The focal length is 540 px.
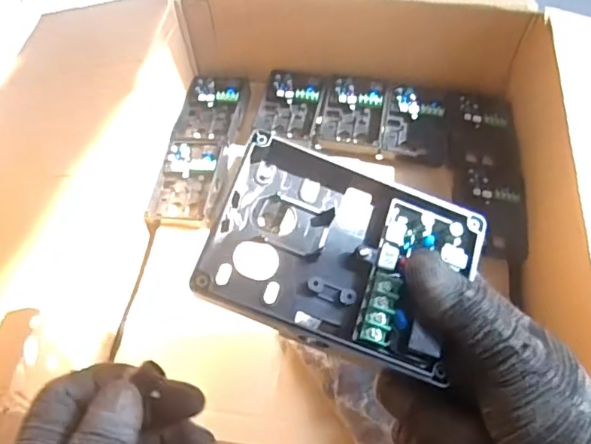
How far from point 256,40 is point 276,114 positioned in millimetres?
106

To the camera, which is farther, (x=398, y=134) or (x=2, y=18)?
(x=2, y=18)

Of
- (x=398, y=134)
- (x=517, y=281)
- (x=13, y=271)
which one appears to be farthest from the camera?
(x=398, y=134)

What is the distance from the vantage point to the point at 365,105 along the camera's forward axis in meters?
0.763

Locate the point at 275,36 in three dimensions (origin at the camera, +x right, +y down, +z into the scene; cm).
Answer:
(-2.8, -26.0, 75.7)

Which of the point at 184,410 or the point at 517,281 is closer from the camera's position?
the point at 184,410

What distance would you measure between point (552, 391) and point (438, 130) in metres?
0.564

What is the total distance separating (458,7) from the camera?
68.4 centimetres

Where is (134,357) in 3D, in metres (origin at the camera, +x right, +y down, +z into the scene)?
(-0.180, 0.153, 0.607)

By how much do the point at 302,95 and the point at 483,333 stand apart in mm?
590

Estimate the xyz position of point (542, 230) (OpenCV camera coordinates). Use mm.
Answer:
(287, 10, 627)

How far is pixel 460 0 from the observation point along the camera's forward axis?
68.4cm

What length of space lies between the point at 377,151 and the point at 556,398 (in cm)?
54.4

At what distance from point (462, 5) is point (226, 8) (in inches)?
11.92

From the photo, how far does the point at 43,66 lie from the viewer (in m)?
0.675

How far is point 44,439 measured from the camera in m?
0.239

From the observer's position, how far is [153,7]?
68.6cm

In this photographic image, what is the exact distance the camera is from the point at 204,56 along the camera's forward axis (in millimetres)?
781

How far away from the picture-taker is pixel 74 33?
697mm

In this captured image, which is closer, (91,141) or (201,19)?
(91,141)

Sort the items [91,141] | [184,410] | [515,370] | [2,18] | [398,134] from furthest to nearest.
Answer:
[2,18] → [398,134] → [91,141] → [184,410] → [515,370]

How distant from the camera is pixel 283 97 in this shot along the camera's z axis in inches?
30.52

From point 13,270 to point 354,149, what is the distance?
443 mm
